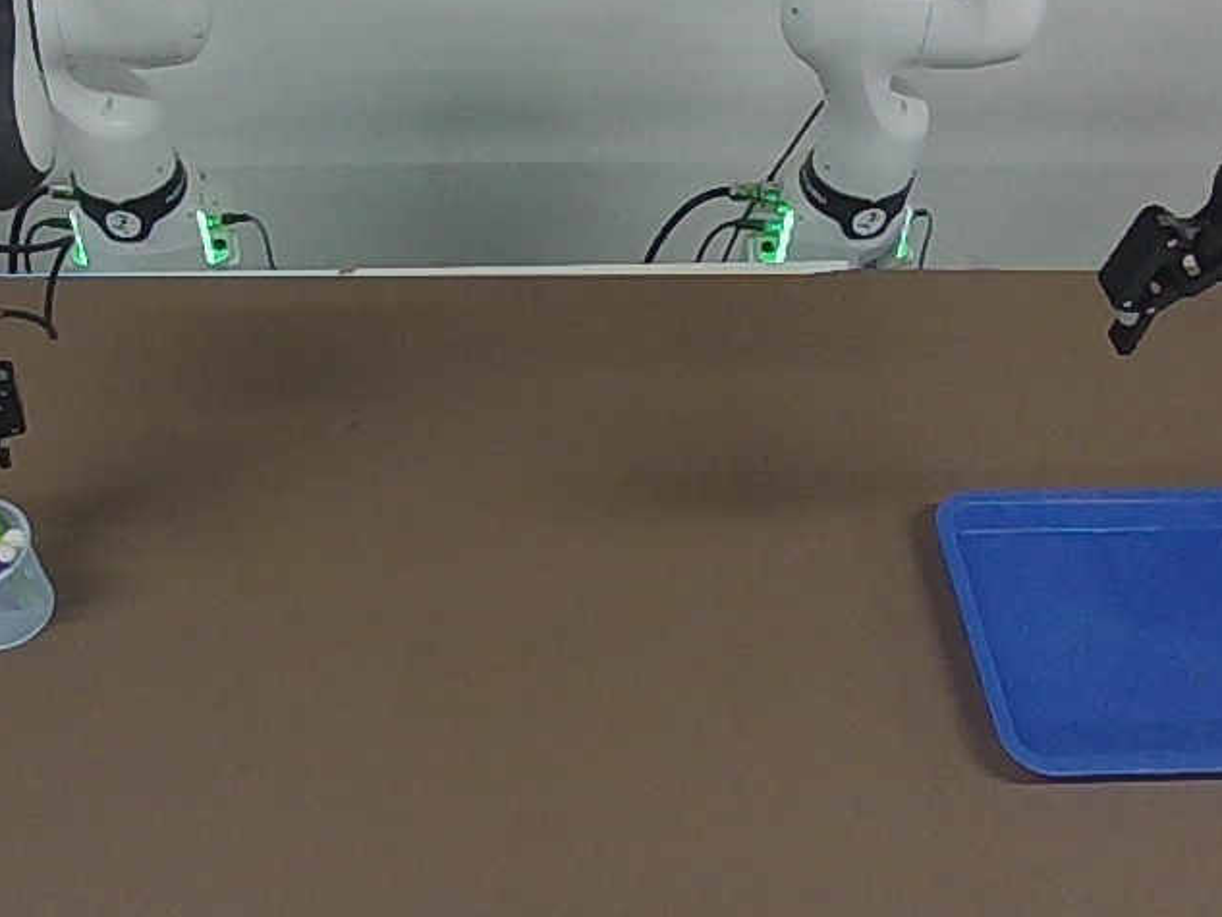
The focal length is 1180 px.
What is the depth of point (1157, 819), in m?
0.911
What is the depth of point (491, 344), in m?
1.190
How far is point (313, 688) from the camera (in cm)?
96.8
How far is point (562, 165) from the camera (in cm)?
191.6
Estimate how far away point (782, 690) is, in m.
0.973
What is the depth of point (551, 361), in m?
1.178
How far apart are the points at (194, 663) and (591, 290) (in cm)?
56.1
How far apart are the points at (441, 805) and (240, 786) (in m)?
0.157
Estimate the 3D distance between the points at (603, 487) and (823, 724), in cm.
28.7
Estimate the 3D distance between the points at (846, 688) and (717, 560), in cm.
15.6
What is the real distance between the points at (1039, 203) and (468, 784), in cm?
162.3
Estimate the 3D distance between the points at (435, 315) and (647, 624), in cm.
40.6
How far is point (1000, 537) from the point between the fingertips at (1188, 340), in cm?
32.1
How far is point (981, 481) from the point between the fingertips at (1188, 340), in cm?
35.0
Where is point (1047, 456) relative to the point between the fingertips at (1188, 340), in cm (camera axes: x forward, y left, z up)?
35.3, -7.1, -6.1
